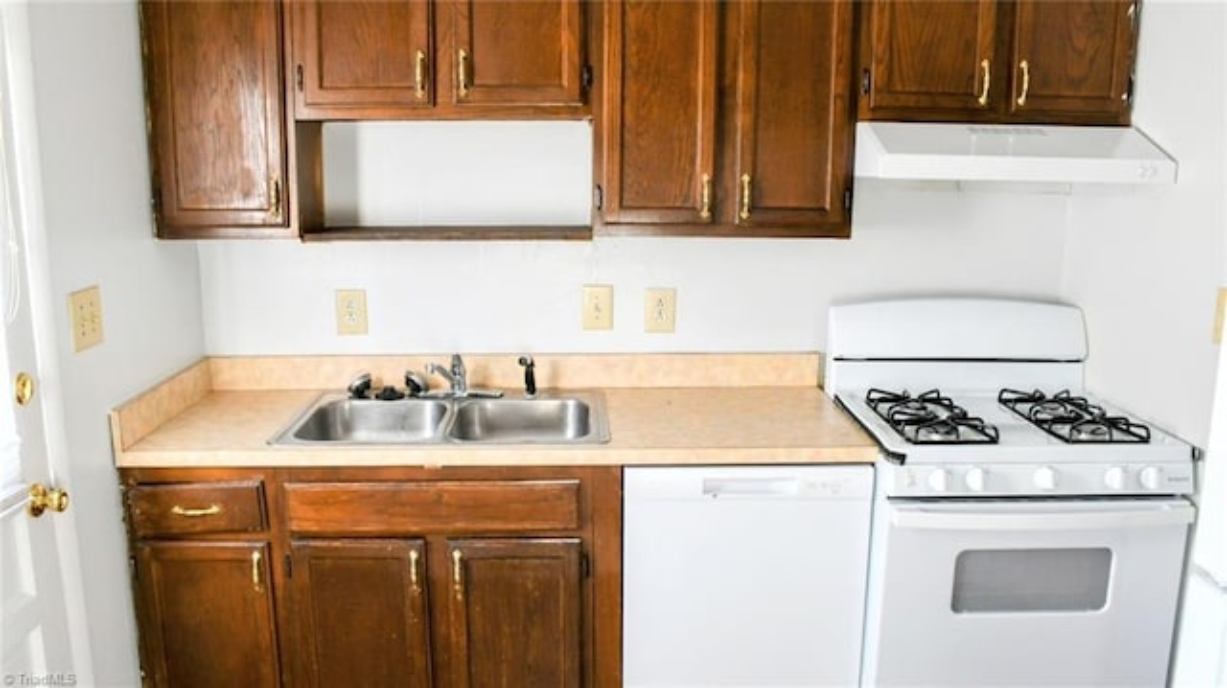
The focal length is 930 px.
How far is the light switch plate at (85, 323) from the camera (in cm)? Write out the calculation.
Edge pixels: (83, 287), (90, 348)
Real size ≈ 12.6 cm
Apparent size = √((90 - 83)² + (348 - 287)²) = 61 px
Depth = focal length × real size / apparent size = 930 × 12.6 / 61 = 192.1 cm
